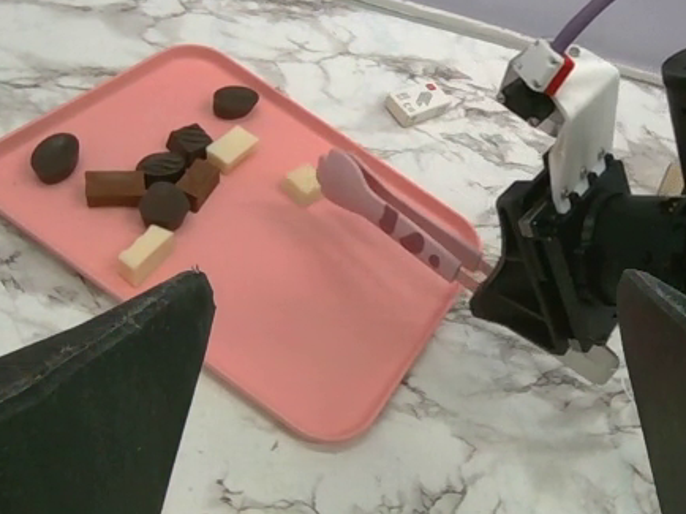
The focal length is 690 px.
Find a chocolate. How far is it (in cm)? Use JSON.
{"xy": [56, 155], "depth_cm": 44.6}
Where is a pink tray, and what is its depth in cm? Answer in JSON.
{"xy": [334, 302], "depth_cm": 47.2}
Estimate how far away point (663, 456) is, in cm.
12.0
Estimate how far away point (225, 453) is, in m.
0.387
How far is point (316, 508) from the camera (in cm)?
38.6
